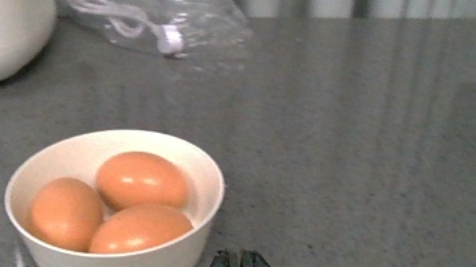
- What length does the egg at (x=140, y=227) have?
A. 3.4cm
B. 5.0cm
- B
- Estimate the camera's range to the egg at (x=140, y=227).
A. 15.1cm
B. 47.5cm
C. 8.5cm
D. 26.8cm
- D
